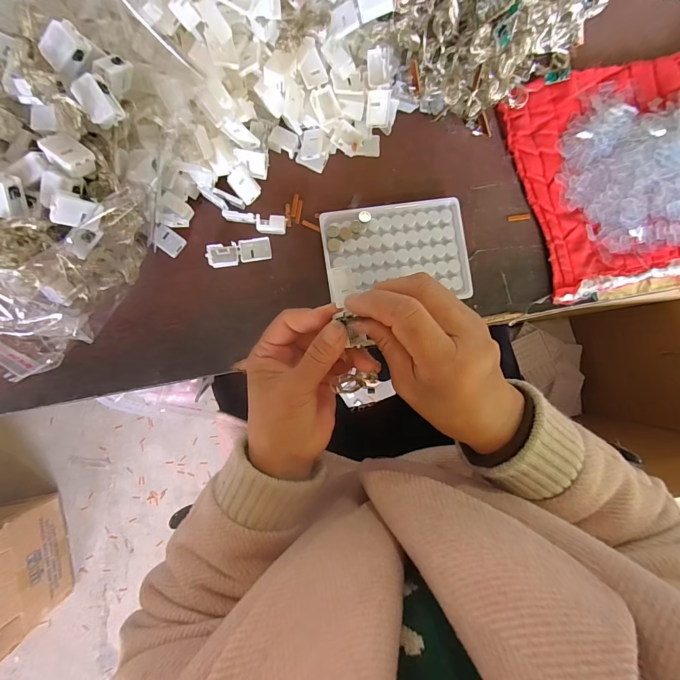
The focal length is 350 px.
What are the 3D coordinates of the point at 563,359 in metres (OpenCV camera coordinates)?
(0.675, 0.060, 1.067)

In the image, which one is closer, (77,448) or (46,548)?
(46,548)

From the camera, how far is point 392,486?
258 mm

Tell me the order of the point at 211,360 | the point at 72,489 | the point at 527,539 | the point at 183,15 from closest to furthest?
the point at 527,539 < the point at 183,15 < the point at 211,360 < the point at 72,489

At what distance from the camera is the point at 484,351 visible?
0.19m

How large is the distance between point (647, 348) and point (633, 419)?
0.19 m

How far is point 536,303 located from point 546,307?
0.01 metres

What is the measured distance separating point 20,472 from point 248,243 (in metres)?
1.12

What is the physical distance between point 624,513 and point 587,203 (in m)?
0.27

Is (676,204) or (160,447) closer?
(676,204)

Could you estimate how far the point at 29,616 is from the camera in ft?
2.70

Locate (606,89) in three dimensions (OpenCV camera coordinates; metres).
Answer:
(0.262, -0.246, 0.347)

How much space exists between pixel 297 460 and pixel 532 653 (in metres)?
0.16

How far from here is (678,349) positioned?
0.74 metres

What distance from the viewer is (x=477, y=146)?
0.34 metres

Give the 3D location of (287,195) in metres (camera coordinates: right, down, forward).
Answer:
(-0.049, -0.135, 0.329)

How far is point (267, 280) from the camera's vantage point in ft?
1.07

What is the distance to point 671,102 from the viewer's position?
34.5 centimetres

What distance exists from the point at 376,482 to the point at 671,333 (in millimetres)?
840

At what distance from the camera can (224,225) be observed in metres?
0.32

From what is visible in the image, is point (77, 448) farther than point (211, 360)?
Yes

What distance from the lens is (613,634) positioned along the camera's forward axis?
0.15 metres

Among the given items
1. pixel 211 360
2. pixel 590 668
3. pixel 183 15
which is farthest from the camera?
pixel 211 360
